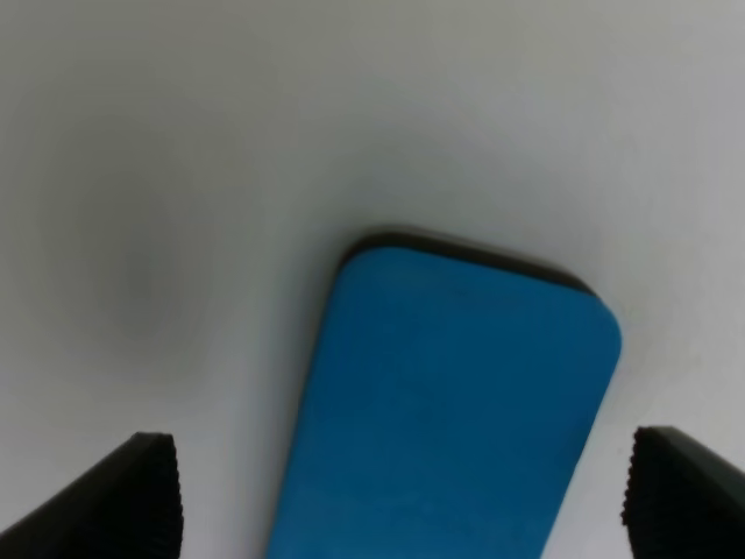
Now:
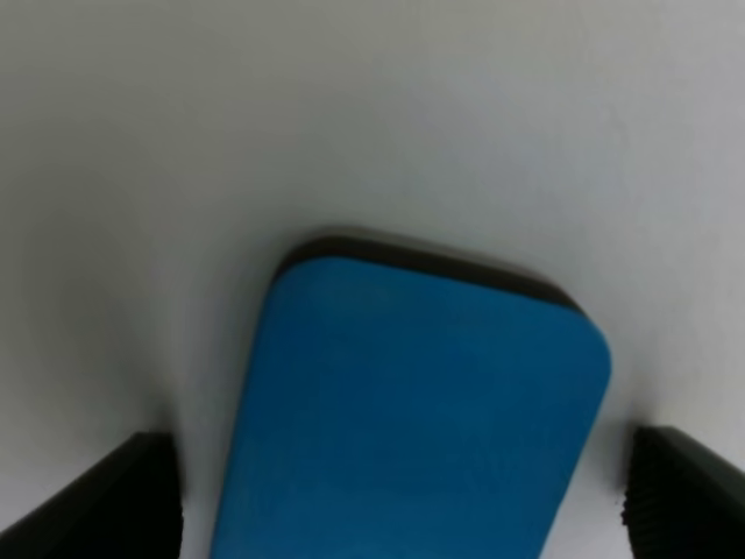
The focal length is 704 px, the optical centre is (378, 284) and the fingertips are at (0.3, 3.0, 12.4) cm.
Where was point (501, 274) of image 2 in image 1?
[529, 266]
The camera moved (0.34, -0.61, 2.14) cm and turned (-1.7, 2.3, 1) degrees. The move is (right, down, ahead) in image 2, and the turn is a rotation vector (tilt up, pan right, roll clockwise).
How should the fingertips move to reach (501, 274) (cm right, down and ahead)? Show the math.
Same point in image 1: (529, 266)
Lens distortion: small
Corrected for the turn = (529, 266) rotated by (1.7, -2.3, -1) degrees = (499, 243)
Shift in y = 243 - 274 = -31 px
Pixels from centre = 243 - 284 = -41 px
Depth = (focal length × move down - pixels from centre × move ahead) / shift = (704 × (-0.61) - (-41) × 2.14) / (-31) = (-429.44 - (-87.74)) / (-31) = -341.7 / (-31) = 11.0 cm
Right of the camera = (x - centre x) × depth / focal length = (501 - 378) × 11.0 / 704 = 1.9 cm
Down from the camera = (y - centre y) × depth / focal length = (274 - 284) × 11.0 / 704 = -0.2 cm
From the fingertips = (right, down, depth) - fingertips = (1.9, -0.2, 11.0) - (0.3, 3.0, 12.4) = (1.6, -3.2, -1.4) cm
Between the fingers? no
